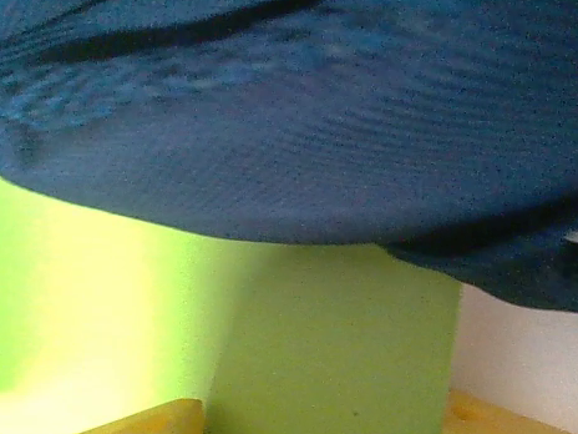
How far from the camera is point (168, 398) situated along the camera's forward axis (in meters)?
0.101

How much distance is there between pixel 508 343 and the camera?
8.4 cm

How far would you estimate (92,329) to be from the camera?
0.111m

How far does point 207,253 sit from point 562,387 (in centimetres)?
6.8

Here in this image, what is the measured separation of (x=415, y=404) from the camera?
80mm

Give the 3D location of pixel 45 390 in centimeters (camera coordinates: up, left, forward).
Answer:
(-4.3, 6.0, 11.9)

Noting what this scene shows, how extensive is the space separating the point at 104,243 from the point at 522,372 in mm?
89

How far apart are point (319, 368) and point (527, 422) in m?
0.034

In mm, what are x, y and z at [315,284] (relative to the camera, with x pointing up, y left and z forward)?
(-12, -5, 86)

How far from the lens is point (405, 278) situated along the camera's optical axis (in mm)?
80

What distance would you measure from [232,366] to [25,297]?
63mm

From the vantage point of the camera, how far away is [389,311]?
0.080m

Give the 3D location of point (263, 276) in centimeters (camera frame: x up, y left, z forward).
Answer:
(-1.1, 0.5, 9.2)

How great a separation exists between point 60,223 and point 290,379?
0.068m

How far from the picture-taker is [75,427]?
0.374 ft

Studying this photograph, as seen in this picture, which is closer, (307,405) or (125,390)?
(307,405)

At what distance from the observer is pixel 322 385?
84mm

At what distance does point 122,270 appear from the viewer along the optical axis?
0.107m

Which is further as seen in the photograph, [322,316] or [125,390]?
[125,390]
